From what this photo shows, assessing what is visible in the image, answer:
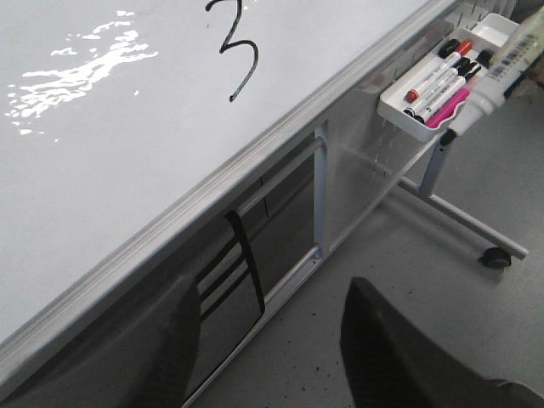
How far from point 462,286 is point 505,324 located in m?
0.124

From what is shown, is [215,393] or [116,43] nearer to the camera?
[116,43]

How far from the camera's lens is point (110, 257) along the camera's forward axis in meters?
0.273

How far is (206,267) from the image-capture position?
419 millimetres

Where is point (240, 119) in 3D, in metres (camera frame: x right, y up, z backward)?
(-0.024, 0.051, -0.315)

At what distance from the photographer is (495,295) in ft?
3.550

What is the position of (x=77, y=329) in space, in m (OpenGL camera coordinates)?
(-0.124, -0.091, -0.270)

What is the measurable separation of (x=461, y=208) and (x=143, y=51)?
3.807ft

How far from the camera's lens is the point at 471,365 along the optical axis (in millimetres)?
986

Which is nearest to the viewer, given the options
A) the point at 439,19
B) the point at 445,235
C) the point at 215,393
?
the point at 439,19

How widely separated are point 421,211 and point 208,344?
883 millimetres

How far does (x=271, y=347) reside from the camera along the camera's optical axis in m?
1.032

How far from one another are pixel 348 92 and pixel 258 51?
0.093 metres

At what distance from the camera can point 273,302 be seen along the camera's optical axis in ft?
2.160

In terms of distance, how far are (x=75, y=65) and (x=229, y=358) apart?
0.498 m

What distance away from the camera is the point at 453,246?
1.165m

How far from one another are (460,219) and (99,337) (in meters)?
1.032

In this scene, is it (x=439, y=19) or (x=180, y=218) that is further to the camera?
(x=439, y=19)

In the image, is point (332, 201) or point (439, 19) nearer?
point (439, 19)

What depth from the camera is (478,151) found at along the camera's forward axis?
1345 mm

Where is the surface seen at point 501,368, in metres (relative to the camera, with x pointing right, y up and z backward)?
(0.528, -0.419, -0.978)

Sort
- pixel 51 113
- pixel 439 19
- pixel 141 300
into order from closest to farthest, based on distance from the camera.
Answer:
pixel 51 113
pixel 141 300
pixel 439 19

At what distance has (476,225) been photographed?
1.122m
